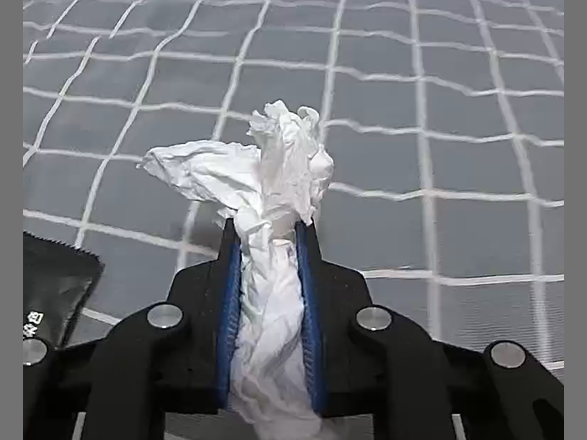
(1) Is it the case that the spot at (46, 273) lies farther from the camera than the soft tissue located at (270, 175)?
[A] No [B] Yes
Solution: B
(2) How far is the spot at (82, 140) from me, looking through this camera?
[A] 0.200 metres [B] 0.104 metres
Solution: A
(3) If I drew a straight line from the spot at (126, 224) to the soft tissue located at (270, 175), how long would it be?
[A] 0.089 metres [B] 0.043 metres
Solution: A
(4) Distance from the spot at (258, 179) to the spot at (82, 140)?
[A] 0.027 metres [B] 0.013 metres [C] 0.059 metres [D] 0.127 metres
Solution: D
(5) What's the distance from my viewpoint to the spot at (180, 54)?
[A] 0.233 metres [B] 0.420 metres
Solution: A
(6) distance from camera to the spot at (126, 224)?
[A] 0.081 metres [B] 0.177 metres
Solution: B
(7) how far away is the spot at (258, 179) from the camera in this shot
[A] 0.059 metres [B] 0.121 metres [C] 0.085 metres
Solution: B
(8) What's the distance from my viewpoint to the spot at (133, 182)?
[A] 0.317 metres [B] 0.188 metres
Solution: B
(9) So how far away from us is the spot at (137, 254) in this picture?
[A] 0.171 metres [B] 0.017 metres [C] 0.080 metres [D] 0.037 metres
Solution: A
